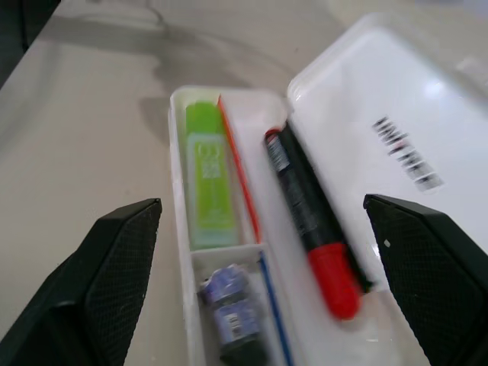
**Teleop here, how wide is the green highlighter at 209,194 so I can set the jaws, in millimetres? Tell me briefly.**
Something like 25 mm.

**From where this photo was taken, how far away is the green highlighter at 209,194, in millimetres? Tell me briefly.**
That's 166 mm.

